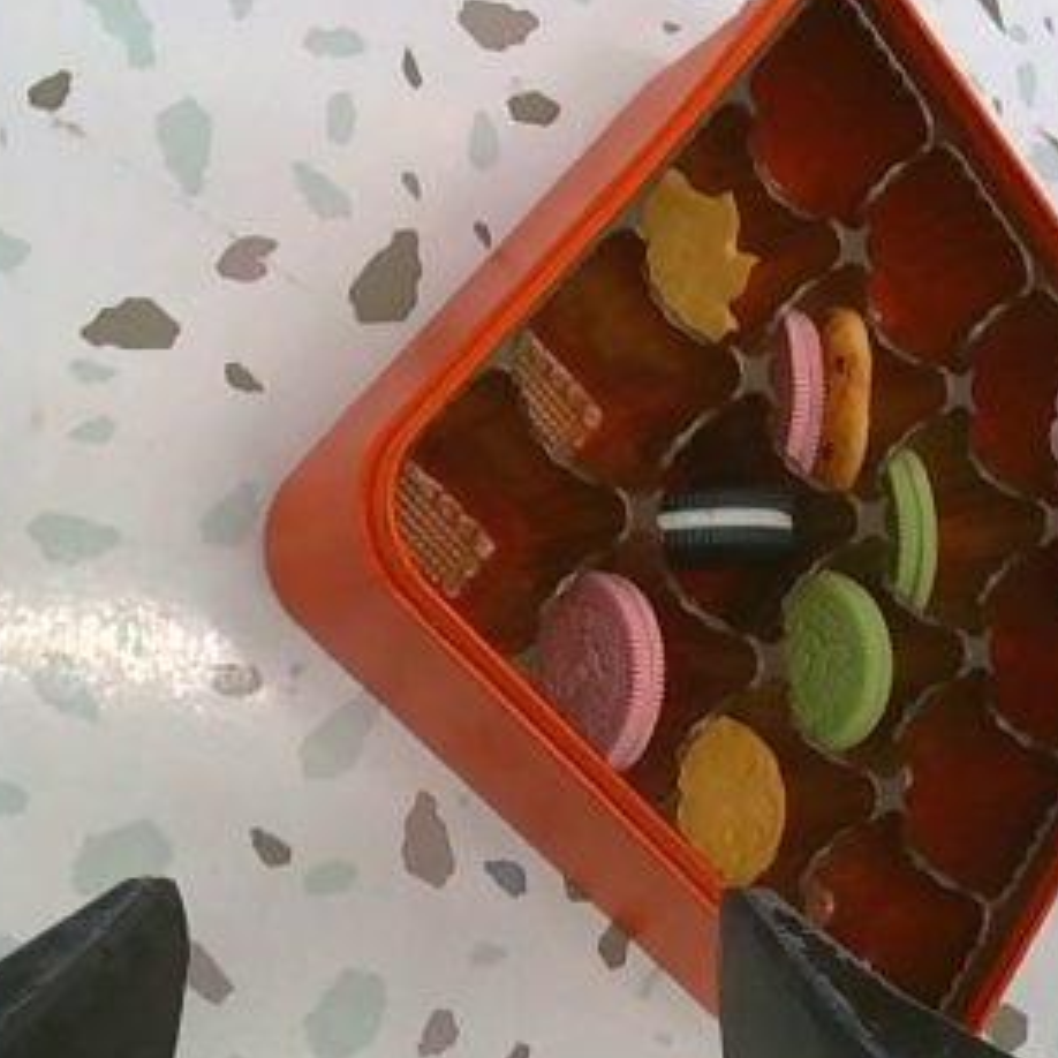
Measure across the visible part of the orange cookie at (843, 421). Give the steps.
Real size ≈ 3.7 cm
Opposite edges: (839, 486), (851, 313)
Size in the image = √((851 - 839)² + (486 - 313)²) = 173 px
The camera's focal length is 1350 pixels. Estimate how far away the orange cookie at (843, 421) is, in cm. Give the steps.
Distance from the camera = focal length · real size / size in the image = 1350 · 3.7 / 173 = 28.9 cm
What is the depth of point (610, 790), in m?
0.253
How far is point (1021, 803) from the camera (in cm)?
31.7
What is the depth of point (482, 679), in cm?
24.2
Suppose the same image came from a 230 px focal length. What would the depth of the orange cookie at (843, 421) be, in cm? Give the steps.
Distance from the camera = focal length · real size / size in the image = 230 · 3.7 / 173 = 4.9 cm
